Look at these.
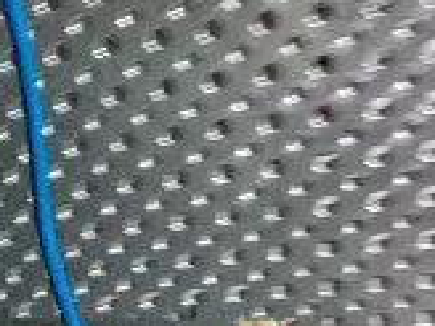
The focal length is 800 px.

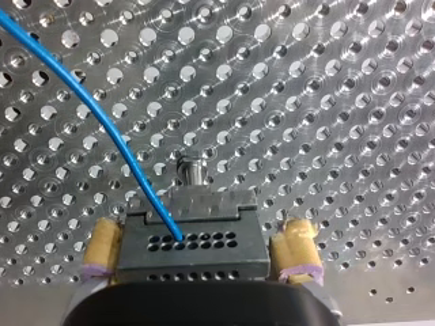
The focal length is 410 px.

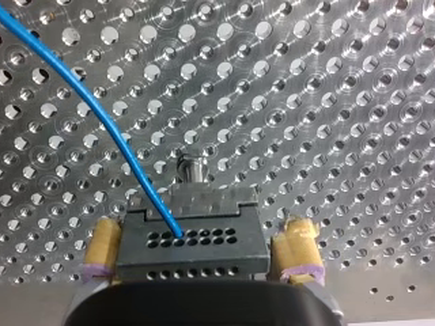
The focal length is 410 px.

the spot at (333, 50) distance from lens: 0.22 m.
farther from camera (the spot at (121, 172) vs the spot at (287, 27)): The spot at (121, 172).
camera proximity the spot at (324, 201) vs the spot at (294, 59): The spot at (294, 59).
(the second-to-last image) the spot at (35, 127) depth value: 0.23 m.
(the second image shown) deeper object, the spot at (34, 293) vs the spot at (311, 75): The spot at (34, 293).
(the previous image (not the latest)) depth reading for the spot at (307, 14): 0.21 m.
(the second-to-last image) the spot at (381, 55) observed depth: 0.23 m.
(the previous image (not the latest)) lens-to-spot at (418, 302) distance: 0.33 m.
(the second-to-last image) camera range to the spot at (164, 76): 0.22 m.
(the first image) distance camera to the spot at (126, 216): 0.35 m.
